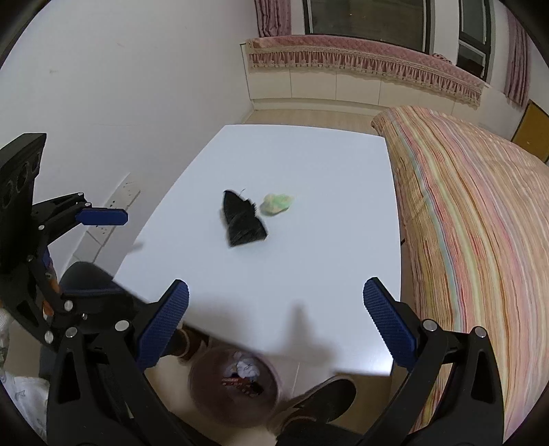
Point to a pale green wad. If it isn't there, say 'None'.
(276, 204)
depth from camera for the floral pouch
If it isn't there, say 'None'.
None
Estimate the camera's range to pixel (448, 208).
34.7 cm
